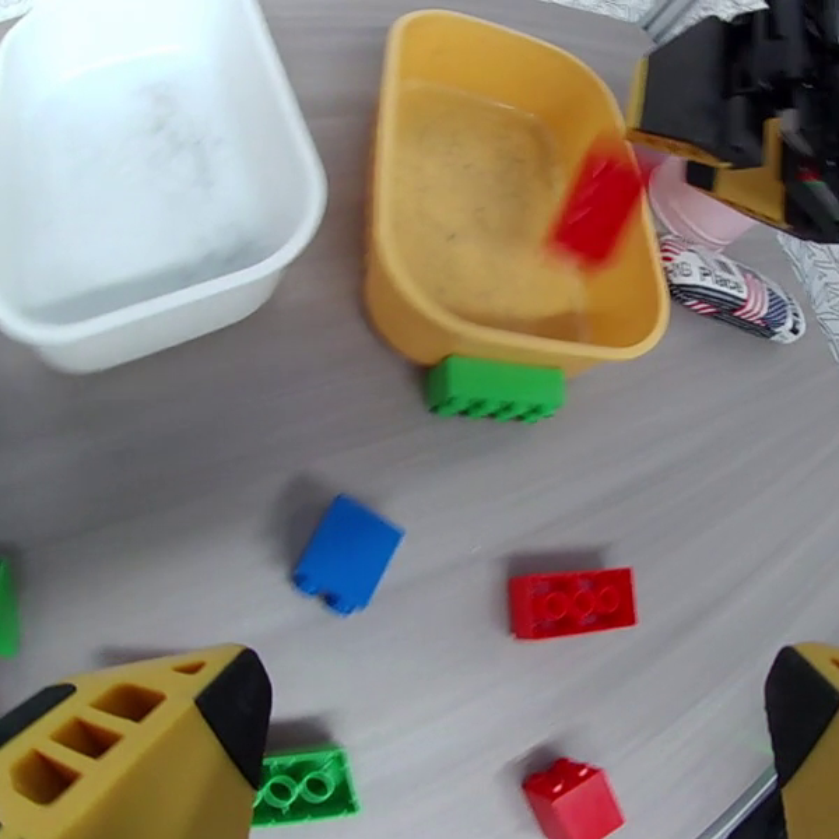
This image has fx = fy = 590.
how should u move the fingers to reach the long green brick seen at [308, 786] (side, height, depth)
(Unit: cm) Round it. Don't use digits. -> Left: eight centimetres; down: fourteen centimetres; forward: five centimetres
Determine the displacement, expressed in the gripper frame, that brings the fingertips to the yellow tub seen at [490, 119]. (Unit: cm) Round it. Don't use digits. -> Left: zero centimetres; up: ten centimetres; forward: thirty-eight centimetres
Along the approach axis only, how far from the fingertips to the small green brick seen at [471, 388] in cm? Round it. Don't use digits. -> Nineteen centimetres
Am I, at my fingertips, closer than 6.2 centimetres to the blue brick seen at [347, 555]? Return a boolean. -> False
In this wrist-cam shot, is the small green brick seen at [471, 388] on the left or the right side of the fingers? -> Left
